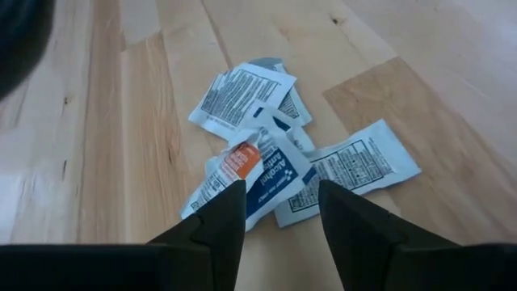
Tell me how much farther the gripper must advance to line up with the small flat white paper packets at (283, 158). Answer in cm.
1.5 centimetres
Are the gripper and the small flat white paper packets at (283, 158) aligned to within 2.3 centimetres? Yes or no?
yes
